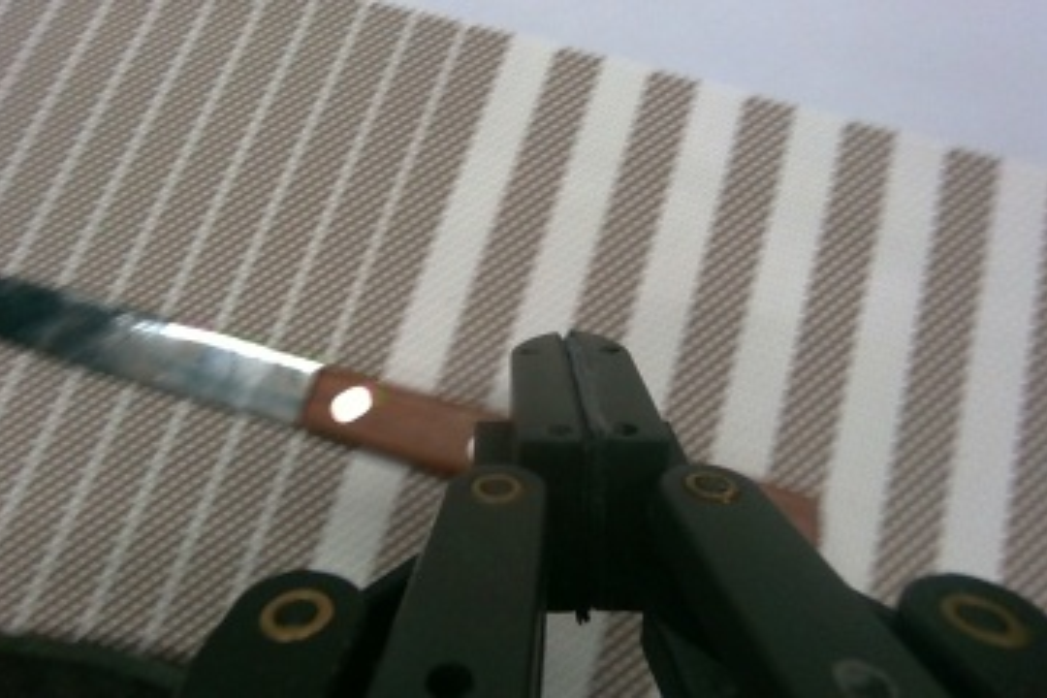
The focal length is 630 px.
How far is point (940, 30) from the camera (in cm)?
15.0
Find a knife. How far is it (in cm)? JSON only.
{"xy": [225, 370], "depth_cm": 13.2}
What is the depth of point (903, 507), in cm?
12.3
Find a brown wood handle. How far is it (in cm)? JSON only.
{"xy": [414, 428], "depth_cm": 11.7}
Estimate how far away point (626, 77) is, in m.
0.147
